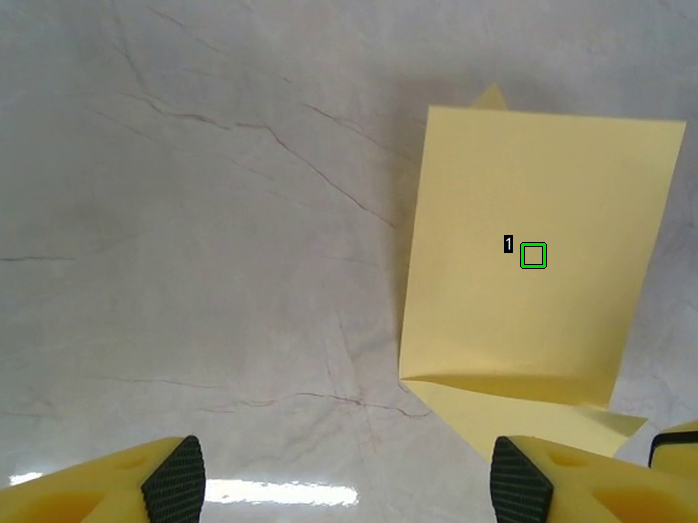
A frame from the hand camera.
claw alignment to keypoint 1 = 0.07 meters right, then 0.00 meters up
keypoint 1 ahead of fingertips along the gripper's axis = 0.10 meters
